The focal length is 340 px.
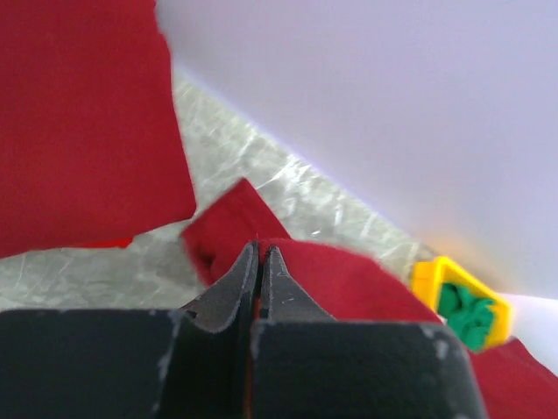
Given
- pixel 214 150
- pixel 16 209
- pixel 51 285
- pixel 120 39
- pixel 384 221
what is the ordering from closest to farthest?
pixel 16 209, pixel 120 39, pixel 51 285, pixel 214 150, pixel 384 221

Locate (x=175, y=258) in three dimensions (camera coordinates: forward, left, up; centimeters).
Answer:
(39.7, 12.0, -5.6)

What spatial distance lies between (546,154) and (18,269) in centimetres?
53.1

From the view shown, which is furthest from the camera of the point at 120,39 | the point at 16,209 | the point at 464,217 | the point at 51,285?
the point at 464,217

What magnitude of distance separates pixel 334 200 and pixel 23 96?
42.5 centimetres

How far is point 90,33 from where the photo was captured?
0.921ft

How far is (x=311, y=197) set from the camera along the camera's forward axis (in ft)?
1.74

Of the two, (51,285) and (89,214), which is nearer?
(89,214)

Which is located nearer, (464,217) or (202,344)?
(202,344)

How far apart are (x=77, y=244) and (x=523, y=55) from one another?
38.4 centimetres

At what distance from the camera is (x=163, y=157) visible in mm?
318

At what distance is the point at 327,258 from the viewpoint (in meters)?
0.26

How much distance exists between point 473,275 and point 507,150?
0.54 m

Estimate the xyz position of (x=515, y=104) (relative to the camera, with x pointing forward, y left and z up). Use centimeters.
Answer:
(31.0, -21.5, 9.5)

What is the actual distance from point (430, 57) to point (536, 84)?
89 millimetres

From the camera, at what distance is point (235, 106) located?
0.45 meters

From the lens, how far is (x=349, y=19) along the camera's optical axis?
0.928 feet

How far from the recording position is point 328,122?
0.43 m

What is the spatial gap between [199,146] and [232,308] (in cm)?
36.6

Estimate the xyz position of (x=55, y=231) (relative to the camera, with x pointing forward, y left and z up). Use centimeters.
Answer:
(25.8, 17.0, -1.7)

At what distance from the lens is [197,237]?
1.351 ft

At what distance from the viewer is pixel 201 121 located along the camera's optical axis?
0.42 m

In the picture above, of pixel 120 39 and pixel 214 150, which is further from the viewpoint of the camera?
pixel 214 150
